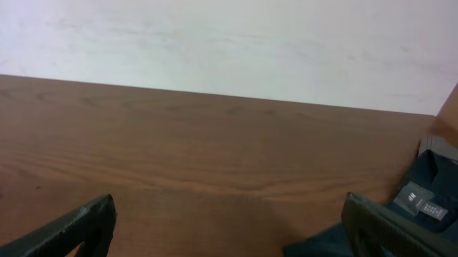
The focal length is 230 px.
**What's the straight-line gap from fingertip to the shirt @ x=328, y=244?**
roughly 22.4 centimetres

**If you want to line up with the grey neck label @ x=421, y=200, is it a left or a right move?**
right

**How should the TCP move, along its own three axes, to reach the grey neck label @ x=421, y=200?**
right: 25.1 centimetres; down: 13.8 centimetres; forward: 16.1 centimetres

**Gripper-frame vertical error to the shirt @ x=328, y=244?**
down: 15.7 centimetres

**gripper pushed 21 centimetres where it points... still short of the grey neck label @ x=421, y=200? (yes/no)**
no

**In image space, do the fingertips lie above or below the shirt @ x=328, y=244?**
above

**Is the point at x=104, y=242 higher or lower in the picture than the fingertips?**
lower

